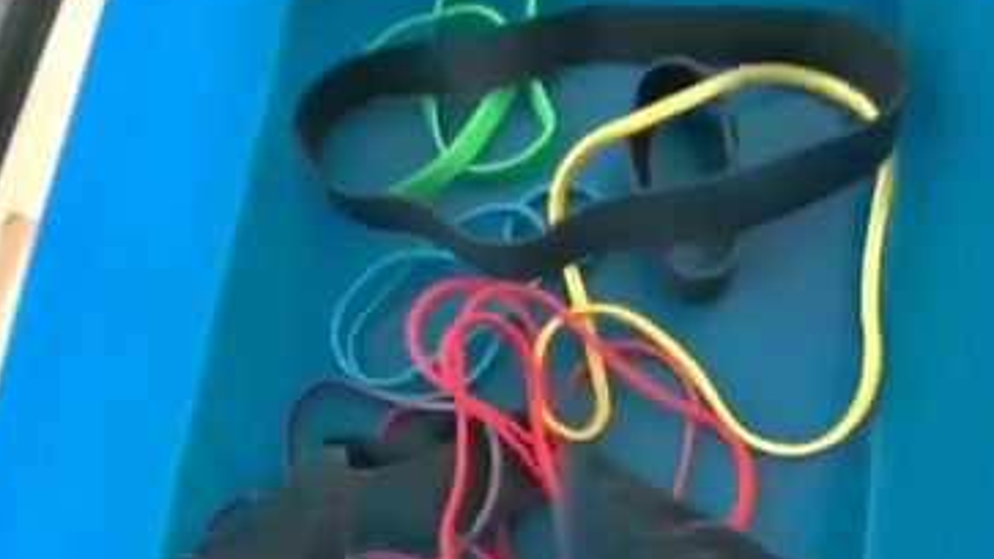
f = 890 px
the thin yellow strip approach-axis distance ahead of gripper (meters): 0.120
the thin yellow strip alignment move from the tool axis (meters; positive means left and up): (-0.086, 0.041)
